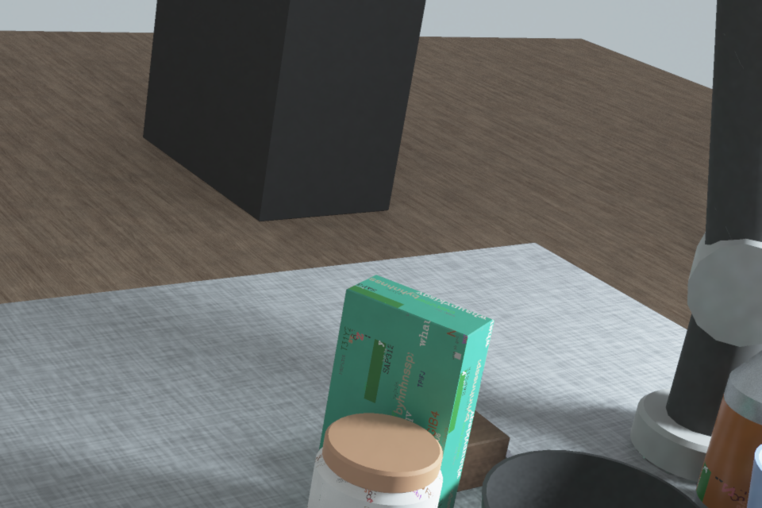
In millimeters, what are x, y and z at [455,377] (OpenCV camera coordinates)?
(47, 78, 819)

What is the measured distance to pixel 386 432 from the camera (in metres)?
0.82

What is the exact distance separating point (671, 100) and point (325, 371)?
5132 mm

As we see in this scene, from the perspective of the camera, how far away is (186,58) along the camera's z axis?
12.749ft

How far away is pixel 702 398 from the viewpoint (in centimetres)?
104.2

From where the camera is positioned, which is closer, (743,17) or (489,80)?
(743,17)

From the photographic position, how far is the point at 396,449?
80.0 centimetres

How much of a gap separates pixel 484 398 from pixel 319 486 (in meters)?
0.35

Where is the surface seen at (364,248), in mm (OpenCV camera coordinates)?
(-45, -14, 3577)

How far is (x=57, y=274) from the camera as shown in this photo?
3.08m

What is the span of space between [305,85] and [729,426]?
2.69 meters

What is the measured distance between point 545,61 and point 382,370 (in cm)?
564.6

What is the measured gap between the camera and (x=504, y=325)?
1280mm

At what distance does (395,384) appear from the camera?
843 millimetres

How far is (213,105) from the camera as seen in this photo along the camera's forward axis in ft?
12.39

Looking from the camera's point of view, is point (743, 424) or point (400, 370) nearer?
point (400, 370)

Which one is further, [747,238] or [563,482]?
[747,238]
